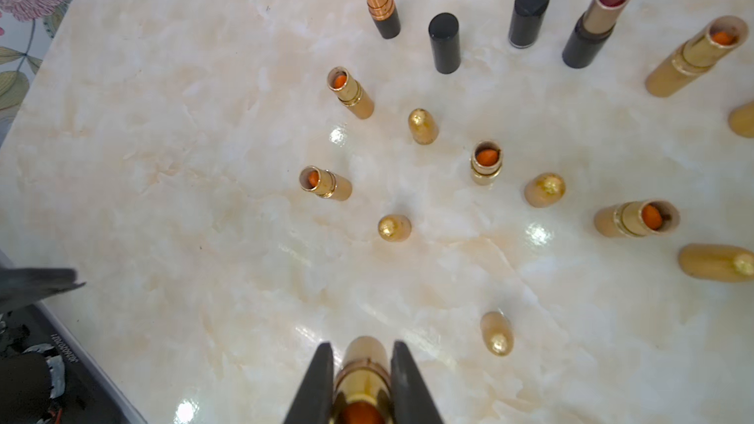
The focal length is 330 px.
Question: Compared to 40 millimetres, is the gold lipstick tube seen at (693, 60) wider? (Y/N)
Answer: N

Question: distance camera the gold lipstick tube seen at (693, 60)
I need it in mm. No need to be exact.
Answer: 177 millimetres

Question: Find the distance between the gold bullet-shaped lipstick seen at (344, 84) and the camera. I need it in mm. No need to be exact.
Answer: 227 millimetres

